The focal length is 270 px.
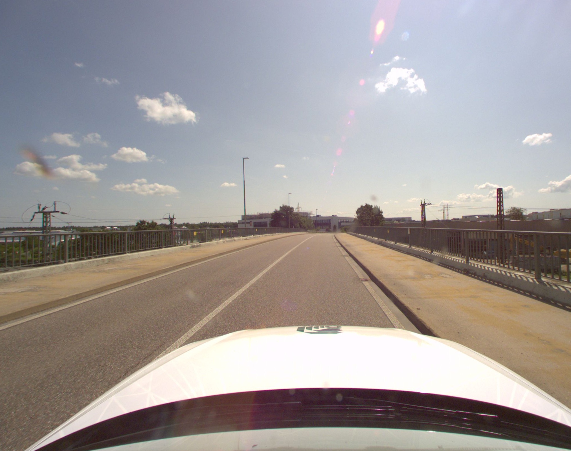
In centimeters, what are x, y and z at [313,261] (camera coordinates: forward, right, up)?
(1104, 119, -144)

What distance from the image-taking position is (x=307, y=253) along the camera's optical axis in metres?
14.3

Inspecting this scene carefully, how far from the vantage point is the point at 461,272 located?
6.78 m

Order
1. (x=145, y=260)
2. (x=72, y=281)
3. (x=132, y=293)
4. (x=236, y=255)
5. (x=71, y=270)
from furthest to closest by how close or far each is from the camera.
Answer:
(x=236, y=255)
(x=145, y=260)
(x=71, y=270)
(x=72, y=281)
(x=132, y=293)

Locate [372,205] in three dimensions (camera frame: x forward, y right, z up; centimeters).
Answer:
(7578, 2516, 564)

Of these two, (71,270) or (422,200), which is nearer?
(71,270)

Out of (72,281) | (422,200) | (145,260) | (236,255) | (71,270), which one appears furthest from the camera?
(422,200)

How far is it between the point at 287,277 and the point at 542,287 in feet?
18.5

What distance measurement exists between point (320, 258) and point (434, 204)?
37242 mm

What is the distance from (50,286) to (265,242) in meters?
17.4

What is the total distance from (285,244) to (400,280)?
52.3 ft

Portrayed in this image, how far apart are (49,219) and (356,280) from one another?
3149 centimetres

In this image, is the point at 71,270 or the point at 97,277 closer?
the point at 97,277

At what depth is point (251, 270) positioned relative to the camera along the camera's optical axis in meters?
9.36

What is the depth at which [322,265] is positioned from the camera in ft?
32.7

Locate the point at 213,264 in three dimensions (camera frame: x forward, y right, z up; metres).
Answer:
(11.11, -2.75, -1.49)

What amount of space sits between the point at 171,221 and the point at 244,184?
2360cm

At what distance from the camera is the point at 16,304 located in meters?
5.47

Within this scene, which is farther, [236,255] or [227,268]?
[236,255]

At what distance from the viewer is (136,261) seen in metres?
11.0

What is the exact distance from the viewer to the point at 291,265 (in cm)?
1015

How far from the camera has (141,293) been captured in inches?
255

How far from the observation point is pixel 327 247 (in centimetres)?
1814
